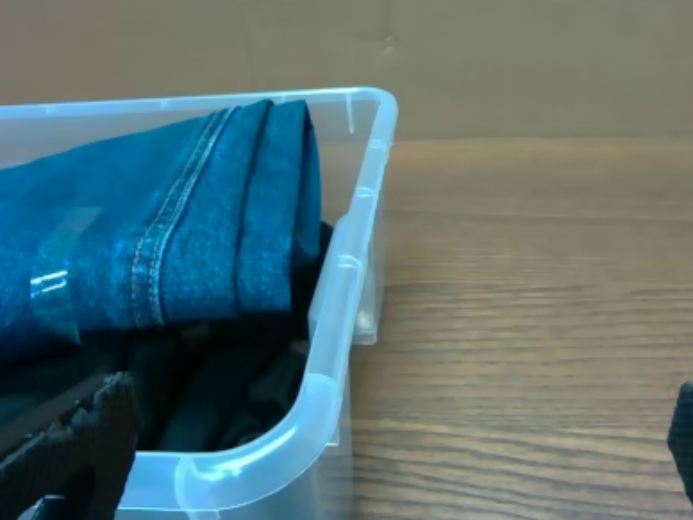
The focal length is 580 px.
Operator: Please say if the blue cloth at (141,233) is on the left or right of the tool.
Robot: left
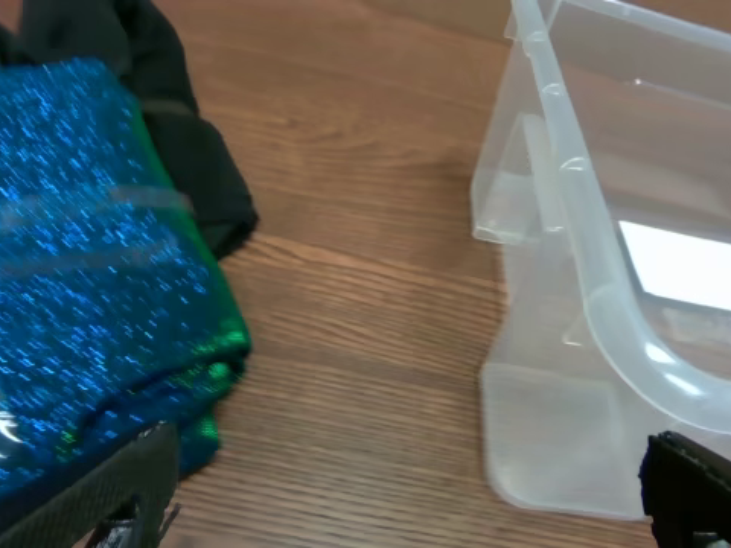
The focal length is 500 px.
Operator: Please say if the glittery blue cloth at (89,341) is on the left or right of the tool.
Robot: left
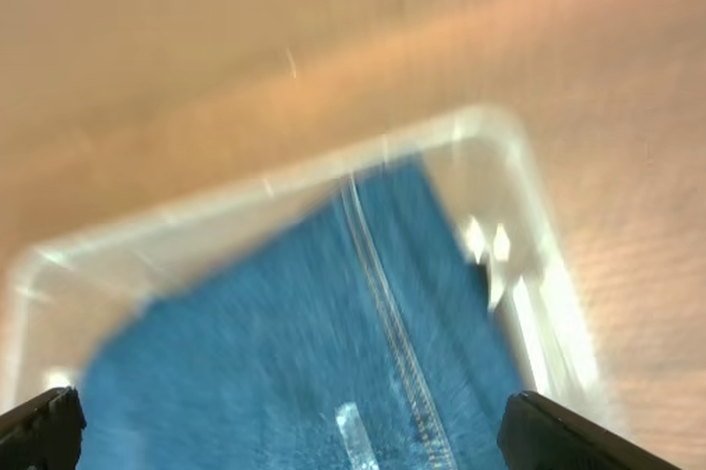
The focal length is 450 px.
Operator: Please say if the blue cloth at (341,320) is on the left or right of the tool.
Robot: right
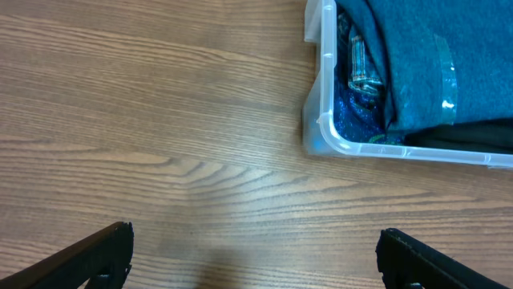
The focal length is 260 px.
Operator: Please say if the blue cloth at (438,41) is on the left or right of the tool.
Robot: right
